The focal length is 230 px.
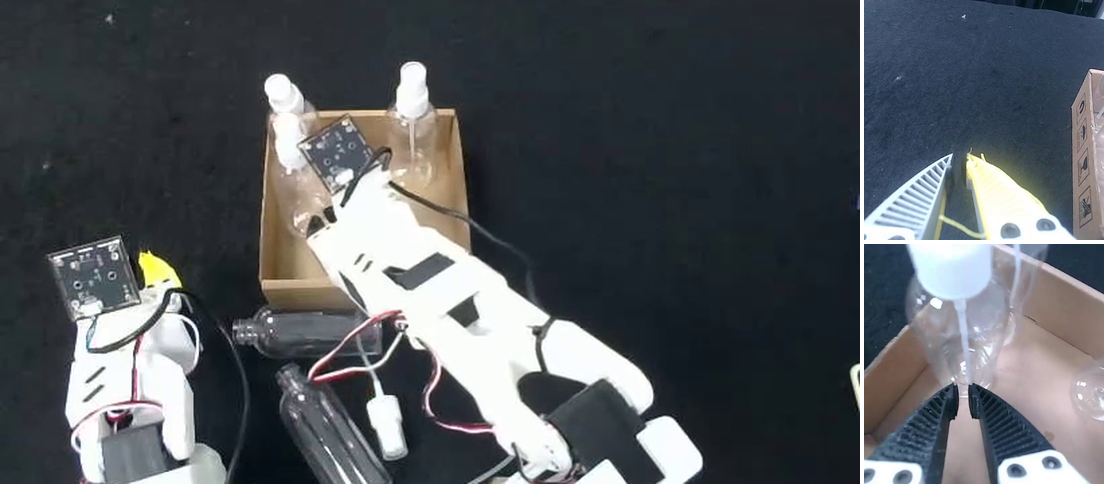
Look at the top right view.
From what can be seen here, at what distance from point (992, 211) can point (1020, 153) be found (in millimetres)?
129

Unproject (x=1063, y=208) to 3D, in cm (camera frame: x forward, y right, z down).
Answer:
(18.5, 6.3, 7.1)

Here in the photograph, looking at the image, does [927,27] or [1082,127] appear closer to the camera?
[1082,127]

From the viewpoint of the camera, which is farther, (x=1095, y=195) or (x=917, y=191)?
(x=1095, y=195)

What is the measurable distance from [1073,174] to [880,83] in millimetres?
221

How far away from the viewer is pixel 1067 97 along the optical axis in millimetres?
254

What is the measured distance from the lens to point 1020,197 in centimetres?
9.1

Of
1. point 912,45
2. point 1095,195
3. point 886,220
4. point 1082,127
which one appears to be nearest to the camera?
point 886,220

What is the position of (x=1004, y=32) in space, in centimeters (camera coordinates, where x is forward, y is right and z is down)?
(32.3, 2.9, -12.4)

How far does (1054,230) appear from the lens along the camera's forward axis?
0.07 metres

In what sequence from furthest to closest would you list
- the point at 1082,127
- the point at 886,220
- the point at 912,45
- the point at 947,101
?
the point at 912,45 → the point at 947,101 → the point at 1082,127 → the point at 886,220

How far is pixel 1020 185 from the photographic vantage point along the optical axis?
19.4 centimetres

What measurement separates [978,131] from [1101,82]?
0.12m

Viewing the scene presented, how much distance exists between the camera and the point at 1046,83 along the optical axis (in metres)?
0.27

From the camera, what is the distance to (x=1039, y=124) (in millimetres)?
231

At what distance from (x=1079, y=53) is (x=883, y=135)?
10.11 inches

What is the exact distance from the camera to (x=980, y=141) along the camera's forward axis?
21.7 centimetres

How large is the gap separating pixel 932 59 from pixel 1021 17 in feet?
0.53

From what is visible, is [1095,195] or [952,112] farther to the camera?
[952,112]

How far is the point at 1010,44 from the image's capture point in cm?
30.7

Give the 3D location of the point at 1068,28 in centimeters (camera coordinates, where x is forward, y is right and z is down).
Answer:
(33.3, 12.3, -13.2)

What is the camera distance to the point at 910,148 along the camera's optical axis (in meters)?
0.21

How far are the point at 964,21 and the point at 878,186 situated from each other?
261 millimetres
